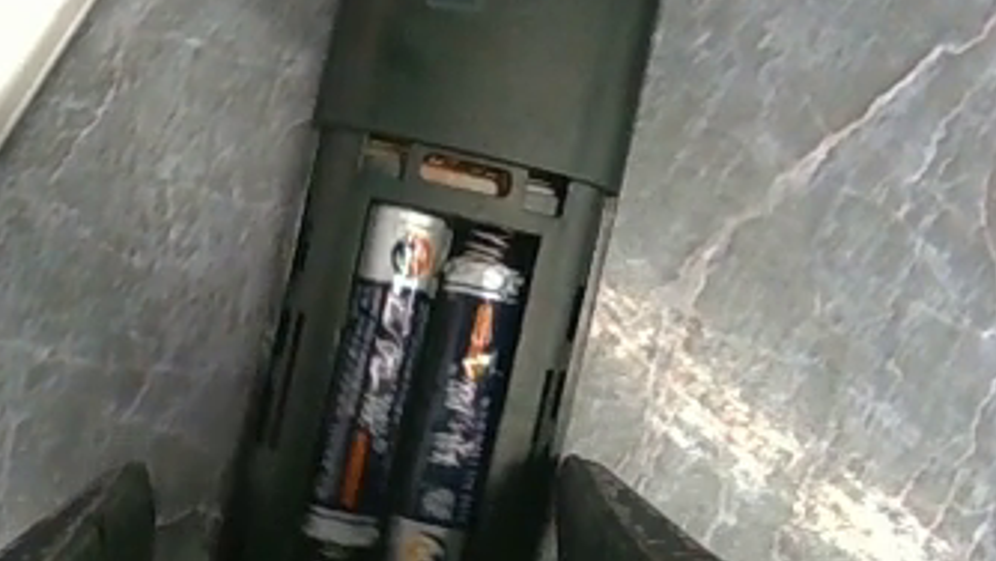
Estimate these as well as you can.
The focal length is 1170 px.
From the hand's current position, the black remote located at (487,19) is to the right.
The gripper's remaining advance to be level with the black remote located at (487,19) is 1.6 in.
